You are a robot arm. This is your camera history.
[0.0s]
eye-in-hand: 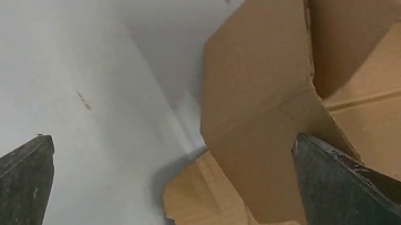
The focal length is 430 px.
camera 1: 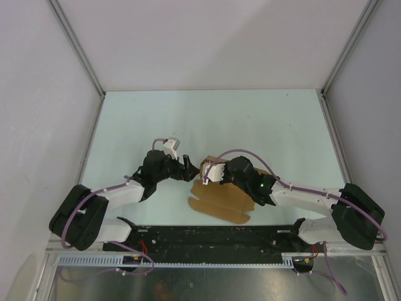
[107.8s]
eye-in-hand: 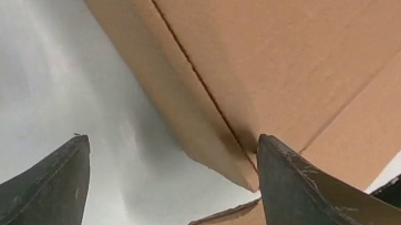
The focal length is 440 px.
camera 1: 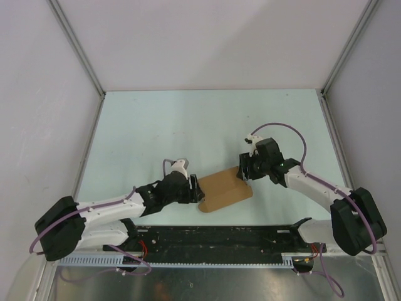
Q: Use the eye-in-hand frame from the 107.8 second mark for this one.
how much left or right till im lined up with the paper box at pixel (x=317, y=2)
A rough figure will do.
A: 5 cm to the right
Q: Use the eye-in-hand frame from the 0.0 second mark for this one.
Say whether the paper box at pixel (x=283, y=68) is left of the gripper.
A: No
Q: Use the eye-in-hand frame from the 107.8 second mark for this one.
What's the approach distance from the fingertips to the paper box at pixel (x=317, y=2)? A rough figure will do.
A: 4 cm
